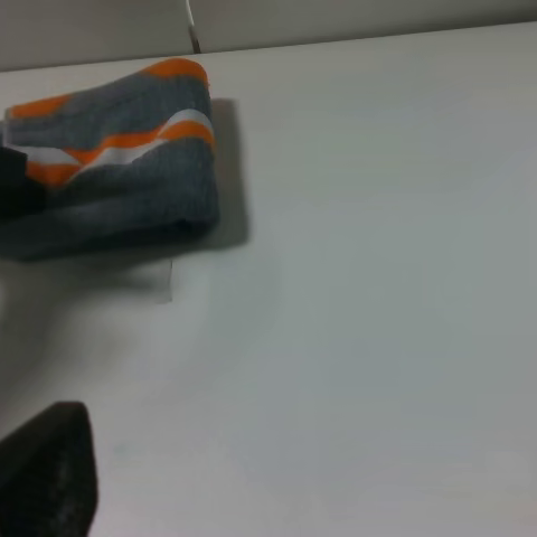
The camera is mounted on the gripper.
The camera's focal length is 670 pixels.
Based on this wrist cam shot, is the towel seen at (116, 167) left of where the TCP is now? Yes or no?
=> Yes
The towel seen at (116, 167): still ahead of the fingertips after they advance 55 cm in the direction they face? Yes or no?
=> No
